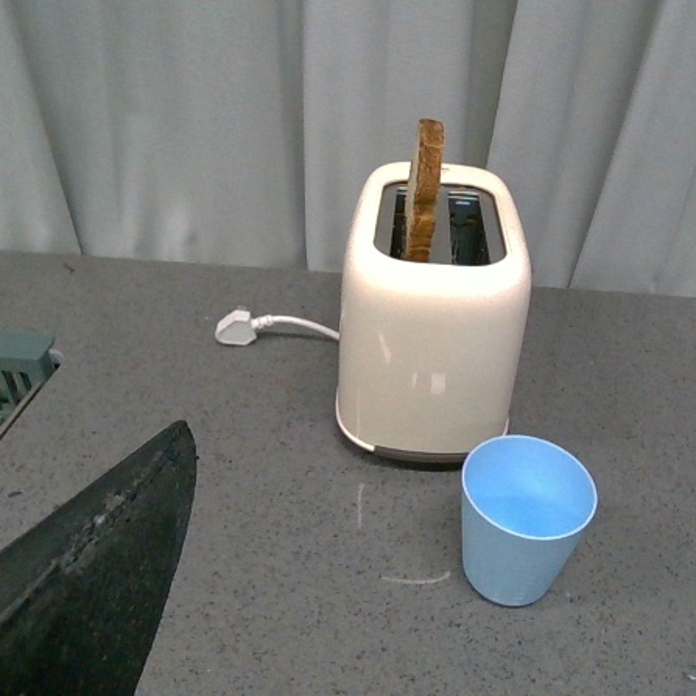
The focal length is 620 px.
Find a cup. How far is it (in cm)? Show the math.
Pixel: (530, 497)
Edges: (530, 436), (530, 603)
Size in pixels = 603 − 436 = 167 px
Real size ≈ 10.0 cm
Distance from the camera = focal length × real size / size in pixels = 620 × 10.0 / 167 = 37.1 cm
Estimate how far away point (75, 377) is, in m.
0.55
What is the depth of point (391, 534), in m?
0.43
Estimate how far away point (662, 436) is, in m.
0.53
